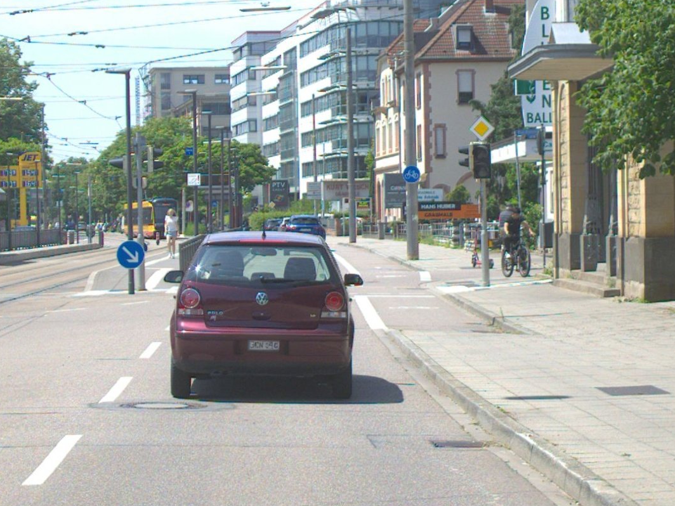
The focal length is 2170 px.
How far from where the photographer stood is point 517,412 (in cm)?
1675

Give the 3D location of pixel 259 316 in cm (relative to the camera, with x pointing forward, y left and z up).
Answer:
(1822, 65, -53)

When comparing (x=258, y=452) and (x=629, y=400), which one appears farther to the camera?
(x=629, y=400)

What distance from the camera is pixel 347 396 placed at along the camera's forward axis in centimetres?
1939

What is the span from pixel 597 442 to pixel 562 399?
329 cm

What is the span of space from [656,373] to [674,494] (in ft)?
29.3

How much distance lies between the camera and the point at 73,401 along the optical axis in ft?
61.3

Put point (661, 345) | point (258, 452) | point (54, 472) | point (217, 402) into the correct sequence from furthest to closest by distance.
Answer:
point (661, 345) > point (217, 402) > point (258, 452) > point (54, 472)

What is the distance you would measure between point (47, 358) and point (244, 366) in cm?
684

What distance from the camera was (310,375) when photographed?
1823cm

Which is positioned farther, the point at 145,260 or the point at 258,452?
the point at 145,260

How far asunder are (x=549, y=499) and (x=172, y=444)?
3719 mm

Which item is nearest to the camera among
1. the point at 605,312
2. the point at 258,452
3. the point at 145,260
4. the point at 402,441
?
the point at 258,452

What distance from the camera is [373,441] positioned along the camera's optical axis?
15.8 meters

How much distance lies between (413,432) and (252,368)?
2.17 meters

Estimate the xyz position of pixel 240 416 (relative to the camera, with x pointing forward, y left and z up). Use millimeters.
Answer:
(17450, 778, -1302)

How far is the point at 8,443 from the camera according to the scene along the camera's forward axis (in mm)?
15240

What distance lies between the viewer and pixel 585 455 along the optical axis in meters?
13.7

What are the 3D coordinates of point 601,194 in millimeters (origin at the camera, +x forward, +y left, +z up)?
(44325, -5348, 1174)

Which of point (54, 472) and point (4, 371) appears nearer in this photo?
point (54, 472)

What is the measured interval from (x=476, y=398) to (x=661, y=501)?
7.40m

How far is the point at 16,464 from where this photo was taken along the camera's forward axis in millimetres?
13984

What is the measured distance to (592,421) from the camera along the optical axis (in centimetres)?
1603
